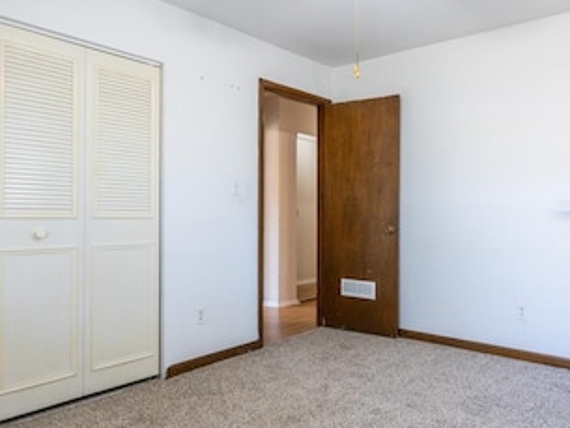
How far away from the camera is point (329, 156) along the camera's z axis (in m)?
4.29

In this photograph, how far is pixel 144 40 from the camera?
3.15 metres

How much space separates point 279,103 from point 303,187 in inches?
48.4

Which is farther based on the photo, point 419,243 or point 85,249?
point 419,243

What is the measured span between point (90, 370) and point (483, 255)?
2.82 metres

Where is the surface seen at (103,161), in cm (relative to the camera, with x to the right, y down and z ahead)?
(-106, -32, 300)

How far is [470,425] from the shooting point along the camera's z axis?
2.15 metres

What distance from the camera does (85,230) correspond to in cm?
293

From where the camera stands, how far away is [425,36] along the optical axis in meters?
3.51

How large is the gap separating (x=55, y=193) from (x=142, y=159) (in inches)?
22.2

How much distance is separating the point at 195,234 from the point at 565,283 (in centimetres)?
269

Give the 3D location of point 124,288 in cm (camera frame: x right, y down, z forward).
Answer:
(-97, 48, 306)

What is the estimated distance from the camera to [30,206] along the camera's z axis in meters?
2.72

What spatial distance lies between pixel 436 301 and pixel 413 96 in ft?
5.88

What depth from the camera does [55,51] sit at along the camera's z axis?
282 centimetres

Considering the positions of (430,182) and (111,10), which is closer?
(111,10)

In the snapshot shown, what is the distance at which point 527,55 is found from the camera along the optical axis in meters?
3.09

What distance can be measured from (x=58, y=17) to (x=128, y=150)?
2.63ft

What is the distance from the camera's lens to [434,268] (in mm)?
3635

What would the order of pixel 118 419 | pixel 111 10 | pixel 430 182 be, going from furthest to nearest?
pixel 430 182
pixel 111 10
pixel 118 419

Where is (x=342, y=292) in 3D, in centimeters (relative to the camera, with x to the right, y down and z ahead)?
(58, 74, 414)

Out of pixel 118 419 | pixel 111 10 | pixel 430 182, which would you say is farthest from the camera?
pixel 430 182

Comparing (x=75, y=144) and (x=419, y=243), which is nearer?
(x=75, y=144)
